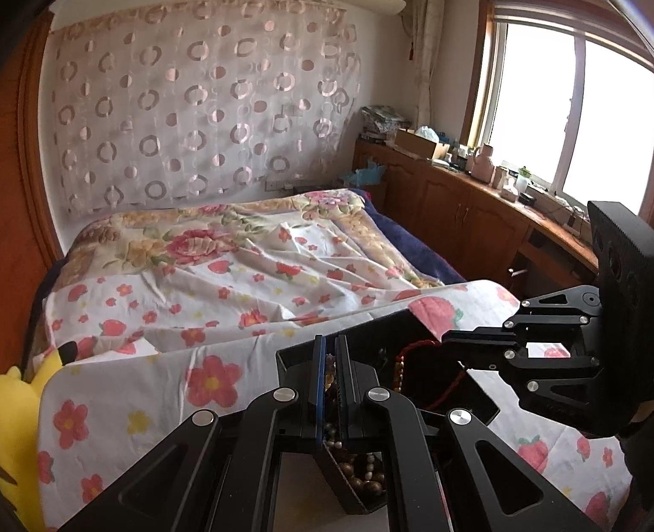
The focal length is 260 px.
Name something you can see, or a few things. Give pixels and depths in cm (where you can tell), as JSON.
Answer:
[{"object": "wooden cabinet", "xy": [459, 210], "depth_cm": 134.7}, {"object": "red cord", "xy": [415, 344]}, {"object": "circle-patterned curtain", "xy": [204, 107], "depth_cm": 135.1}, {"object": "yellow plush toy", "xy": [16, 414]}]

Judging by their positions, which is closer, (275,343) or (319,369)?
(319,369)

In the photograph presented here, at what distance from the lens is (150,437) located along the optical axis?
0.144 meters

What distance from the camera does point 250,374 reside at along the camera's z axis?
0.712 feet

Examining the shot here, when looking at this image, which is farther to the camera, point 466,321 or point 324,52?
point 324,52

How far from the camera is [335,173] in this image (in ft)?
6.863

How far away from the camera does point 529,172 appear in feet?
3.765

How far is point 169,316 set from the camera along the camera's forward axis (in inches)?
22.67

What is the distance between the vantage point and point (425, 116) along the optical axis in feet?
5.620

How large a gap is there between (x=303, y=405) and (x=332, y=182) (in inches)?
84.69

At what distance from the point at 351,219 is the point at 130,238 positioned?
36.12 inches

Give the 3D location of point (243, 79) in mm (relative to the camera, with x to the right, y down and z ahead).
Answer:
(-555, -1243, 1355)

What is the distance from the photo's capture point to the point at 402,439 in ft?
0.184

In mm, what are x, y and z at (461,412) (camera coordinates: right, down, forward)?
(41, 44, 63)

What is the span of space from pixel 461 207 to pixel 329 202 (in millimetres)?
764

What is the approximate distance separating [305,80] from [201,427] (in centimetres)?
201.6

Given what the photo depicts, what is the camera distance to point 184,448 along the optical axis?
0.050m

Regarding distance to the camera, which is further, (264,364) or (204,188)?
(204,188)
